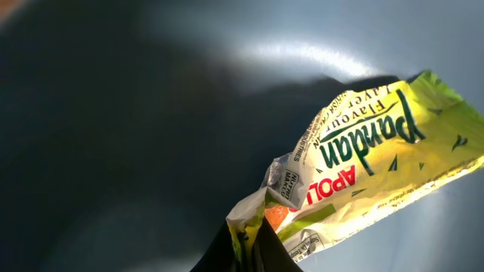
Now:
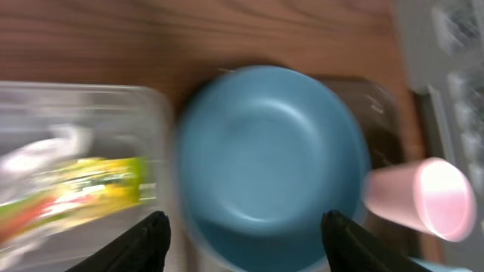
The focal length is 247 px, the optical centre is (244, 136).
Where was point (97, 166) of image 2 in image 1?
out of view
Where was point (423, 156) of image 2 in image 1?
out of view
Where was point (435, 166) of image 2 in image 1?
out of view
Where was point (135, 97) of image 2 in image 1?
out of view
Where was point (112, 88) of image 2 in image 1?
out of view
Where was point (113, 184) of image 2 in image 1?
out of view
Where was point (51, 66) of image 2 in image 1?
out of view
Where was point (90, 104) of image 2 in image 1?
out of view
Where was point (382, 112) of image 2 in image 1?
out of view
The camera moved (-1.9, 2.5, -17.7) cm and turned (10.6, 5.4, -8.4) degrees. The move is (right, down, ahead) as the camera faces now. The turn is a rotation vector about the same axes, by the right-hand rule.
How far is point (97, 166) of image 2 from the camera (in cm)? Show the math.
Match in image 1: out of view, so can't triangulate
Estimated depth ≈ 20.9 cm
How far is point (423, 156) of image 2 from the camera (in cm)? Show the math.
Match in image 1: out of view, so can't triangulate
Estimated depth ≈ 36.6 cm
